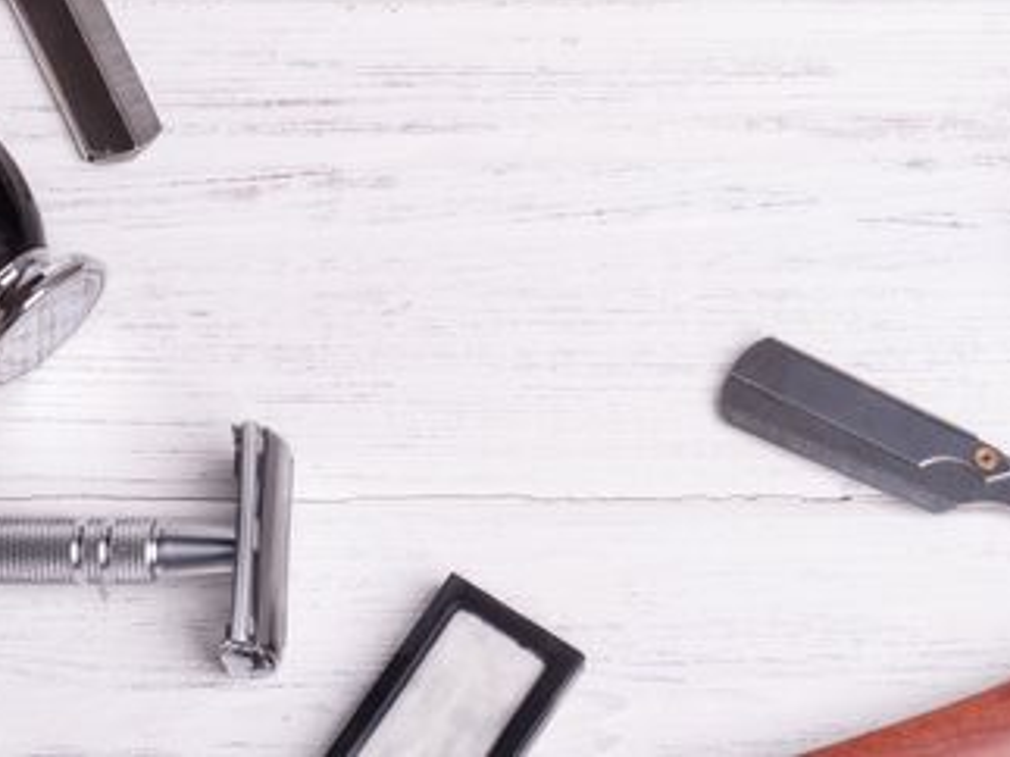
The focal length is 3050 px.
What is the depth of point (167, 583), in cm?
52.5
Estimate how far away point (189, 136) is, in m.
0.56
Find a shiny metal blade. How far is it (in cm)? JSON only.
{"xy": [848, 426], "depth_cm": 53.0}
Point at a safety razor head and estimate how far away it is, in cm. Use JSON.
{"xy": [261, 555], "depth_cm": 51.3}
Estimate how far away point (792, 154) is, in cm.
55.6
